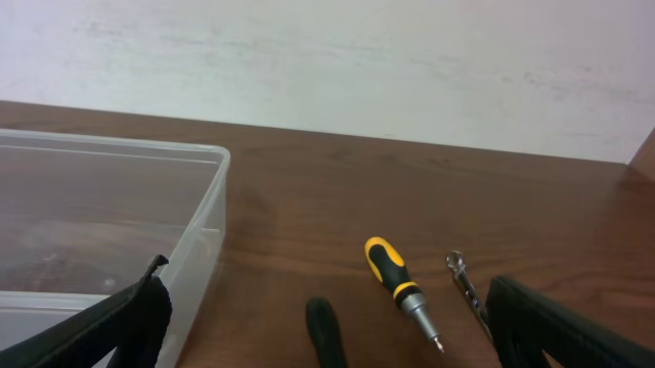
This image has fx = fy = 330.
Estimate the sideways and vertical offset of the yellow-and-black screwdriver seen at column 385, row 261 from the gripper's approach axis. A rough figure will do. It's 0.06 meters to the right and 0.13 meters down in the gripper's frame.
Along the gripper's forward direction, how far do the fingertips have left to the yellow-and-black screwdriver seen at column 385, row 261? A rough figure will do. 0.18 meters along the approach axis.
